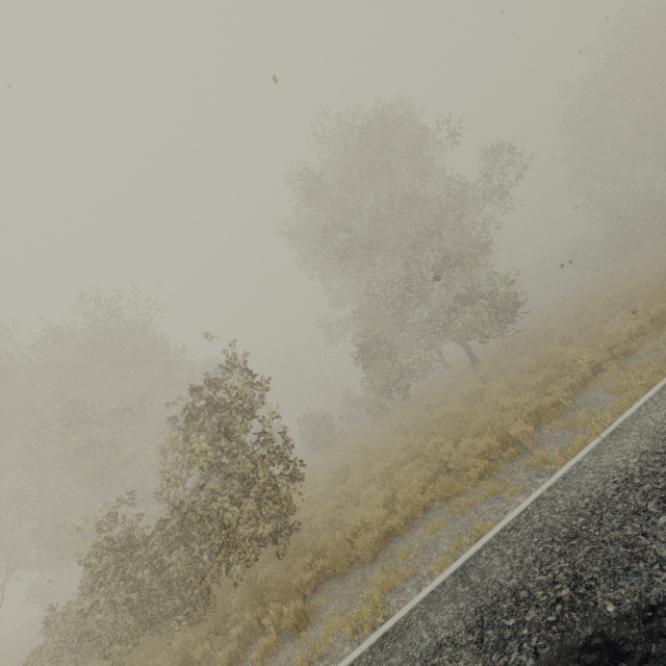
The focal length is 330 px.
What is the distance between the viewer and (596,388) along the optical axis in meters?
8.04

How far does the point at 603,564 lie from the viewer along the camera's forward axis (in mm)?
3299

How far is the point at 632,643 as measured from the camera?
252 cm

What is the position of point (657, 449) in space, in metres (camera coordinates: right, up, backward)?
(4.33, -1.55, -4.45)

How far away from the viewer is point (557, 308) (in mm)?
23859

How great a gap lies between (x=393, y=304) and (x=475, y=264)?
18.3ft

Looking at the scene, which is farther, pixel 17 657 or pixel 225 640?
pixel 17 657

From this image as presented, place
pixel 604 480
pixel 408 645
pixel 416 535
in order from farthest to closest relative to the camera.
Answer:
pixel 416 535 > pixel 604 480 > pixel 408 645

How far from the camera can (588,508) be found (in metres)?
4.17

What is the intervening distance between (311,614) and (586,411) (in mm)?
6862

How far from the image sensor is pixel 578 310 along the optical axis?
701 inches

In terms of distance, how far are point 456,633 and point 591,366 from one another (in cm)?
844

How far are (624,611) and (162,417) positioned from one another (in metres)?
26.9

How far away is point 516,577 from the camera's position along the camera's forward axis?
3.81 metres

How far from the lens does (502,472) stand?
22.4 feet

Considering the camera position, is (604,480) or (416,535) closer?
(604,480)

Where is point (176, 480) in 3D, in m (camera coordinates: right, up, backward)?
(-3.75, -3.53, -7.98)

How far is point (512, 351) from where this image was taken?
17.3 meters

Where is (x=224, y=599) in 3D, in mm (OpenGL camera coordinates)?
(-2462, -6043, -7539)

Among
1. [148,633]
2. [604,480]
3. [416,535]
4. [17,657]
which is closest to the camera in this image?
[604,480]

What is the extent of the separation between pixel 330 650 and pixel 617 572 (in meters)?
3.95

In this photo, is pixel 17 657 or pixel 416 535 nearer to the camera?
pixel 416 535

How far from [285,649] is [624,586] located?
16.7 feet
